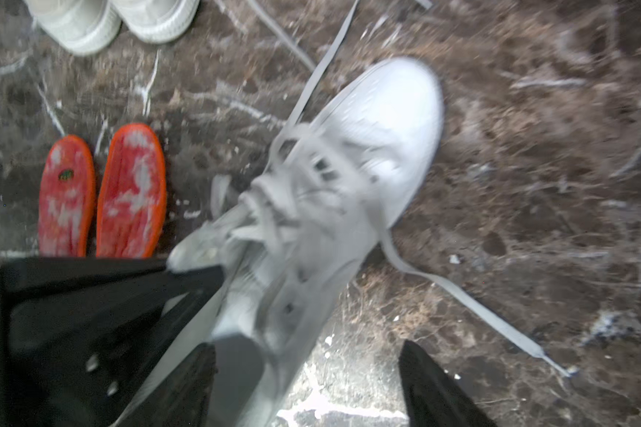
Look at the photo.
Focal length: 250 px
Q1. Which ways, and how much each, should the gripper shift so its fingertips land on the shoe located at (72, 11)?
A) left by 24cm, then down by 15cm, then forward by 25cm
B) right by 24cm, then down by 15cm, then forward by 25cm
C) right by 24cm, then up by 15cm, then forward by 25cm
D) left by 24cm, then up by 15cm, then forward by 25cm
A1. D

